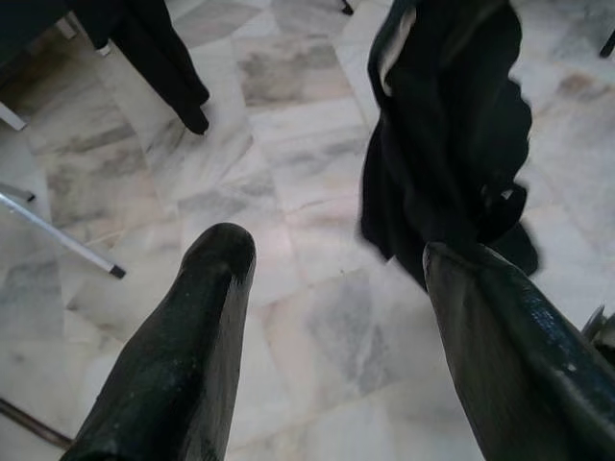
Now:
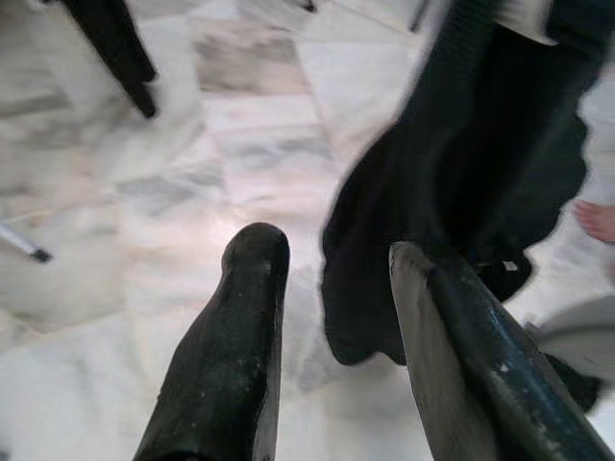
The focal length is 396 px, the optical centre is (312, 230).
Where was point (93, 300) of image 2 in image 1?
hidden
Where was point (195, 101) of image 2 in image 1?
[243, 117]
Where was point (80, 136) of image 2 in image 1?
[144, 161]
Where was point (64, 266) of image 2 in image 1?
[137, 280]
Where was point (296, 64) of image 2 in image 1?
[337, 69]
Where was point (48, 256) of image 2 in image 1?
[123, 273]
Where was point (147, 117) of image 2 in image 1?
[200, 137]
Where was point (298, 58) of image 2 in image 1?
[338, 62]
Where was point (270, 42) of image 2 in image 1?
[310, 51]
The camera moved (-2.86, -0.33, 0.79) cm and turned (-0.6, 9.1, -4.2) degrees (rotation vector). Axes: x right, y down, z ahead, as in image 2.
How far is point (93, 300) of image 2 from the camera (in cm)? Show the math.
Same point in image 1: hidden, so can't triangulate
Estimated depth ≈ 83.0 cm
